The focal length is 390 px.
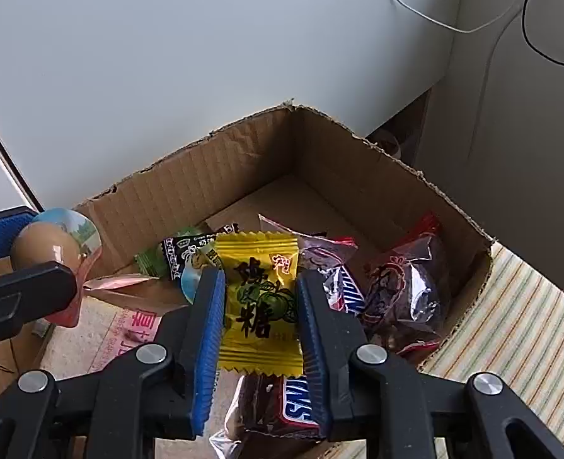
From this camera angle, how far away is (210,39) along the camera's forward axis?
0.825 feet

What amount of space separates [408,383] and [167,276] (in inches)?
7.36

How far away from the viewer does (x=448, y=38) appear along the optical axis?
1.716ft

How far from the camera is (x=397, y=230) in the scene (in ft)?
0.756

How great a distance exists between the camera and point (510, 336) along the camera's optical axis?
0.204 metres

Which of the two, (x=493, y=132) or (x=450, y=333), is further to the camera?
(x=493, y=132)

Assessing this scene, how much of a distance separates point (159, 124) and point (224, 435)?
21.4cm

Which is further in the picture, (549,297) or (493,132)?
(493,132)

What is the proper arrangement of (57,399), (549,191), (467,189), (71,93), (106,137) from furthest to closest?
1. (467,189)
2. (549,191)
3. (106,137)
4. (71,93)
5. (57,399)

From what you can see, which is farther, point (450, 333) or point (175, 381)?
point (450, 333)

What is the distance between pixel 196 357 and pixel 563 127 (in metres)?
0.613

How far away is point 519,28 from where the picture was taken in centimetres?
43.0

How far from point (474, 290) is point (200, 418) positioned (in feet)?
0.470

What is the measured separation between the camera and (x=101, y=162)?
249 mm

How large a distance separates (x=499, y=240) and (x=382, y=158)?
601 mm

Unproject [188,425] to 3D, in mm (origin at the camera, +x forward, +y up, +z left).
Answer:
(69, -40, 18)

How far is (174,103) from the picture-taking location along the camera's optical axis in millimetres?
265

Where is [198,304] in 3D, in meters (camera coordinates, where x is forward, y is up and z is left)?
(0.100, -0.020, 0.022)

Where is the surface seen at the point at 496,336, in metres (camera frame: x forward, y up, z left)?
(0.206, -0.069, -0.131)

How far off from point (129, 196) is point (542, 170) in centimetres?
61.2

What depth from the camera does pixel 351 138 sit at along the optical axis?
22.6 centimetres

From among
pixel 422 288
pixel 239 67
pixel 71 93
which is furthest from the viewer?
pixel 239 67

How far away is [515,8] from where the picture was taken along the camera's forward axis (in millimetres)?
415
